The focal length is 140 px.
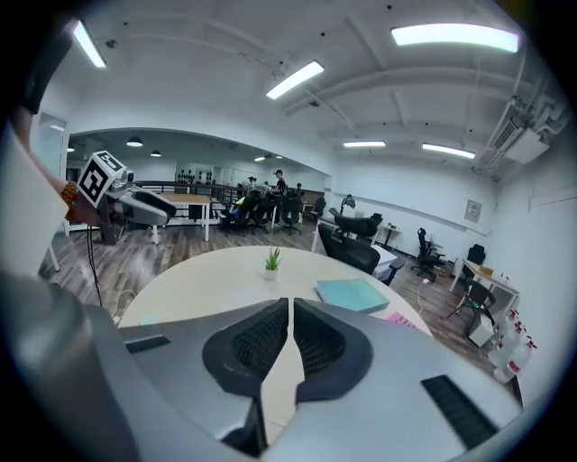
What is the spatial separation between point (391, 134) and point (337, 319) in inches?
179.98

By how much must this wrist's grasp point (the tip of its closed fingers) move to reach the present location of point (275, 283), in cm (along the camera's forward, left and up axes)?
(39.4, 5.6, -14.1)

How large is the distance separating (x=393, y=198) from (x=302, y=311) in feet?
16.74

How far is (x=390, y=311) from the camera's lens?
406mm

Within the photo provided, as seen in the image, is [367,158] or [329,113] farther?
[367,158]

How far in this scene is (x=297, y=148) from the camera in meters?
3.82

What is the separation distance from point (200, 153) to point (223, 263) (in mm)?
4731

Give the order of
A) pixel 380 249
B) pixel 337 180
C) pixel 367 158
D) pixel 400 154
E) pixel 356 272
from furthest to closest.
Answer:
pixel 337 180 → pixel 367 158 → pixel 400 154 → pixel 380 249 → pixel 356 272

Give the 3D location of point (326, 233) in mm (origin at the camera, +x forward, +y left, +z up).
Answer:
(935, -244, -2)

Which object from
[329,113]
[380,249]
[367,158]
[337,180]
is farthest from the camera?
[337,180]

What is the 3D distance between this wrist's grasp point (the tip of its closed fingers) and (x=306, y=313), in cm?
2.7

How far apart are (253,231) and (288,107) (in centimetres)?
338.6

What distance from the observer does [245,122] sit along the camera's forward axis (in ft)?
8.70

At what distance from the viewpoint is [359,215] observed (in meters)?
2.39

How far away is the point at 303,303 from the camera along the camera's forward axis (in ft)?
0.32

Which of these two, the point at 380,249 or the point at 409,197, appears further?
the point at 409,197

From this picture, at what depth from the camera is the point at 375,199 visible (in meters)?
4.24

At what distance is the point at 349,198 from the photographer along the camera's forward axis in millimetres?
4221

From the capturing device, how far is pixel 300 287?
50.7 cm

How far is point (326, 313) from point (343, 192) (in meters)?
5.67

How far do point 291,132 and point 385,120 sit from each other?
257.6cm

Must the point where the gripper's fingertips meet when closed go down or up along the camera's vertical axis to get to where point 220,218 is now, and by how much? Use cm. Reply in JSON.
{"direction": "up", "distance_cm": 39.6}

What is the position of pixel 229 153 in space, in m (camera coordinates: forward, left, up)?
(4.062, 2.146, 2.721)

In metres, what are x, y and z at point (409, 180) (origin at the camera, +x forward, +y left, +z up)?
(3.307, -3.669, 1.652)

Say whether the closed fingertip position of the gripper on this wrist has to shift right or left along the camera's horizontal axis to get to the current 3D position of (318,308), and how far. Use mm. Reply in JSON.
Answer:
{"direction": "right", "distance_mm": 26}

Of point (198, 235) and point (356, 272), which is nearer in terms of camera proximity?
point (356, 272)

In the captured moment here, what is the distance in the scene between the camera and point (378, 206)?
423.0 cm
